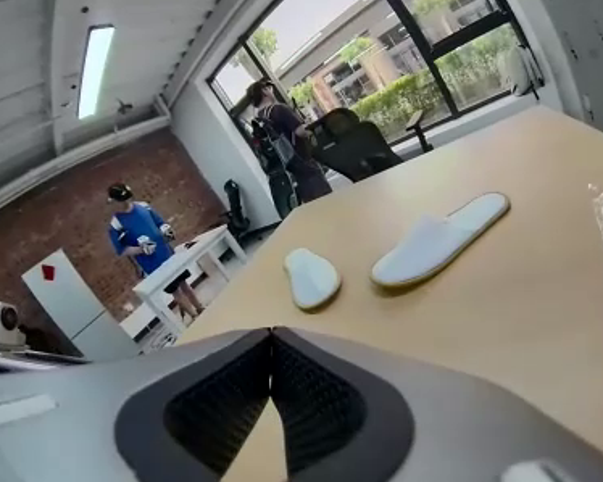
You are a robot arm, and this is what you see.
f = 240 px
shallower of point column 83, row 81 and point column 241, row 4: point column 83, row 81
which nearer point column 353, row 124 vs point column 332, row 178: point column 353, row 124
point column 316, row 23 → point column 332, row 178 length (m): 1.81
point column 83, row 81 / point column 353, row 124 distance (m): 2.17
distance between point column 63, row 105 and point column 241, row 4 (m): 2.25
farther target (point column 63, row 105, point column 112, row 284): point column 112, row 284
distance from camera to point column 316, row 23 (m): 2.06
